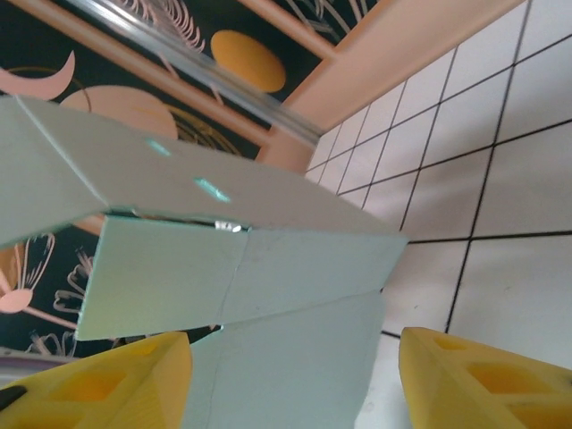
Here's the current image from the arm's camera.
Question: What's the forward offset of the paper box located at (217, 239) from the fingertips along the tool axis, in mm?
Answer: around 26 mm

Question: Operator question: how far should I jog the arm left/right and up/down to center on the paper box located at (217, 239), in mm?
Answer: 23 mm to the left / 18 mm up

